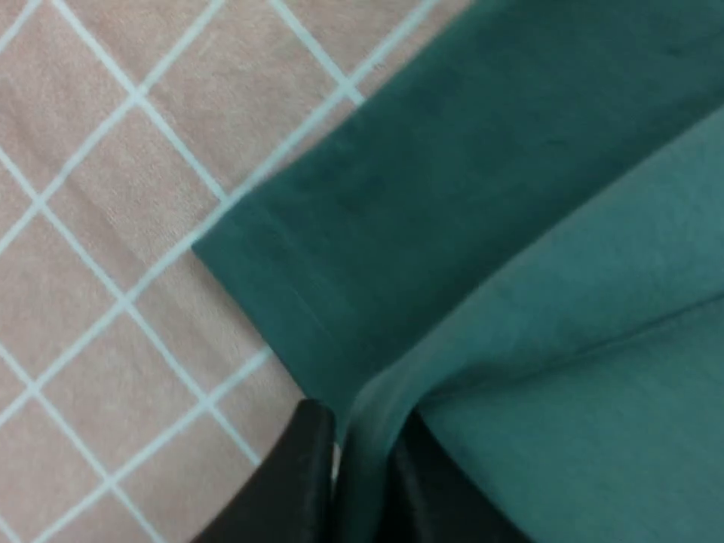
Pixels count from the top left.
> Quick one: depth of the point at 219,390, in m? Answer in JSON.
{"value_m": 0.204}
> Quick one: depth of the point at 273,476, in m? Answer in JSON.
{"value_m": 0.088}
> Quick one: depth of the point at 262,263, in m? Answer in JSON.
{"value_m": 0.189}
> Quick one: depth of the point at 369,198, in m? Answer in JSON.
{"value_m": 0.177}
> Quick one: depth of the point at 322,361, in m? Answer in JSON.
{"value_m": 0.189}
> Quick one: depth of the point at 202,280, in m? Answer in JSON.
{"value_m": 0.199}
